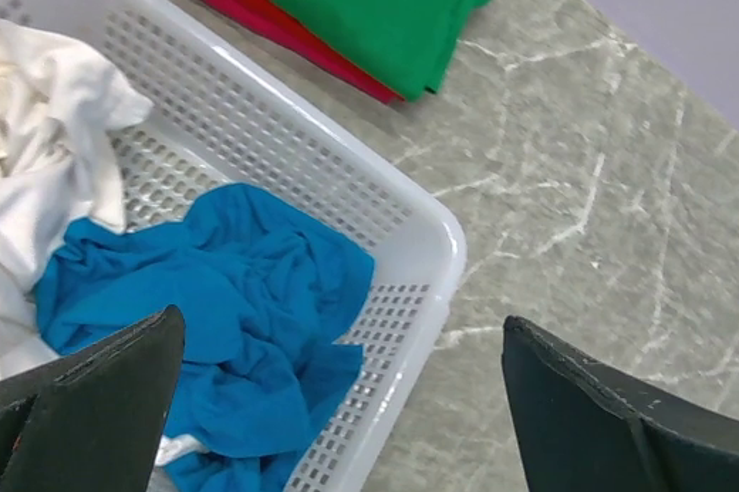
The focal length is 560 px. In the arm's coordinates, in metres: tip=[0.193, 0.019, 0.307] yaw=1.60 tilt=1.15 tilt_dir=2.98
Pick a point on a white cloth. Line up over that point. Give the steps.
White cloth: at (13, 159)
Where the gripper would land: (224, 360)
Offset right in the picture ≈ -0.127 m
Offset up in the picture ≈ 0.109 m
Picture right, in the arm's axes = (cos(yaw), sin(yaw)) = (cos(1.60), sin(1.60)) = (-0.029, 1.000)
Picture up, in the arm's axes = (-sin(yaw), cos(yaw)) = (-1.000, -0.029)
Move = offset right × picture right + offset up × picture up = -0.127 × (-0.029, 1.000) + 0.109 × (-1.000, -0.029) = (-0.105, -0.130) m
Target = tip + move = (0.193, 0.019) + (-0.105, -0.130) = (0.088, -0.111) m
Distance to move = √((-0.105)² + (-0.130)²) = 0.167 m
Lined up to begin with (within 0.02 m)? 0.167 ≥ 0.02, so no
